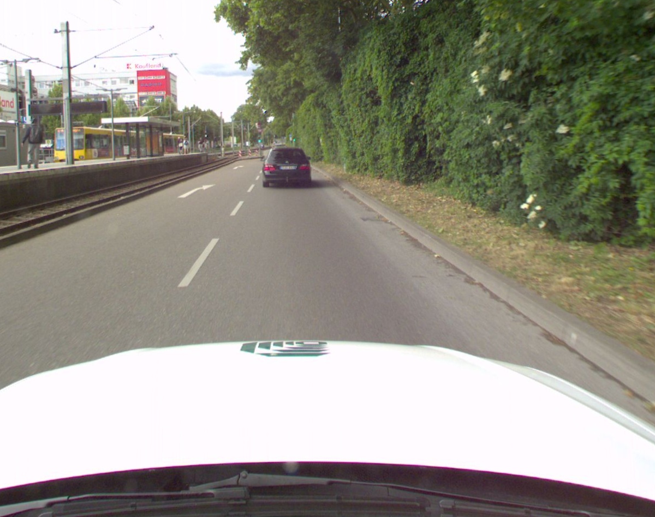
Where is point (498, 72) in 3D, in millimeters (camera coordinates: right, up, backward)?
(2305, 2482, -7062)

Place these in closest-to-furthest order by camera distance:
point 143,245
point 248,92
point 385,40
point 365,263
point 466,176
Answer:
point 365,263 → point 143,245 → point 466,176 → point 385,40 → point 248,92

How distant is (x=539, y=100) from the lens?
7090 millimetres

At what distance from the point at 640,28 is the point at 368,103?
11.7 m

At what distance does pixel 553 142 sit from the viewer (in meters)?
6.85

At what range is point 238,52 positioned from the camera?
32355mm

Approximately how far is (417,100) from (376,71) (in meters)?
1.56

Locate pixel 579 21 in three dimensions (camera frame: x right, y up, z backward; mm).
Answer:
(2638, 2440, -5436)

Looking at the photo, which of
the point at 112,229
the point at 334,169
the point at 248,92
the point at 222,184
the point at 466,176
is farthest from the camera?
the point at 248,92

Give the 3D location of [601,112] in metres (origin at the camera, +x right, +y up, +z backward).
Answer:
(3.11, 1.65, -6.15)

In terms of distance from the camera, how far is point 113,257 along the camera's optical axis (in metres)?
7.28

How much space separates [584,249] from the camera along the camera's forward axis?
22.0ft

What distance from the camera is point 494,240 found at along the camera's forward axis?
7.52 meters

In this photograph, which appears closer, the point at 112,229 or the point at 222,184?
the point at 112,229

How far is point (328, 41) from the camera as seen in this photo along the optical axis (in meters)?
19.8

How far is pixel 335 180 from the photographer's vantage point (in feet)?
70.0

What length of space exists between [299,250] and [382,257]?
1.23m

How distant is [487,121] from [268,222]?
15.0ft

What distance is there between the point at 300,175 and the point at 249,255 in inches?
423

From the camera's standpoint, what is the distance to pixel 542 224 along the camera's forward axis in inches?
292

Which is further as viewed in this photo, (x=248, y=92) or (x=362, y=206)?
(x=248, y=92)

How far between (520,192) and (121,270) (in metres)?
5.92

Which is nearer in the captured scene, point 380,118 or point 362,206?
point 362,206
